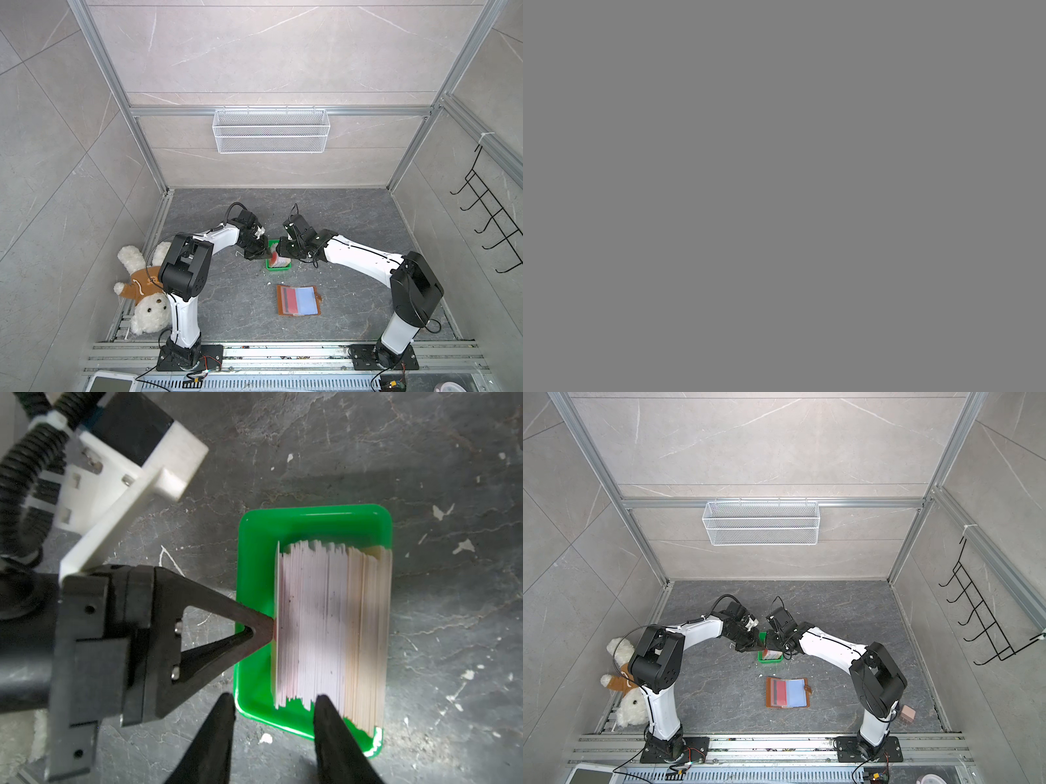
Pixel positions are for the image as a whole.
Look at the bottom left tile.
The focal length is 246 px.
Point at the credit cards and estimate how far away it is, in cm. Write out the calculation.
Pixel: (317, 618)
Edge pixels: (274, 635), (387, 640)
Apparent size = √((387 − 274)² + (640 − 635)²) = 113 px
Actual size ≈ 6.2 cm
Depth = focal length × actual size / apparent size = 246 × 6.2 / 113 = 13.5 cm
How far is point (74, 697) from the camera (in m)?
0.08
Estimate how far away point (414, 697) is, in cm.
16.2
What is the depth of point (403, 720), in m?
0.16
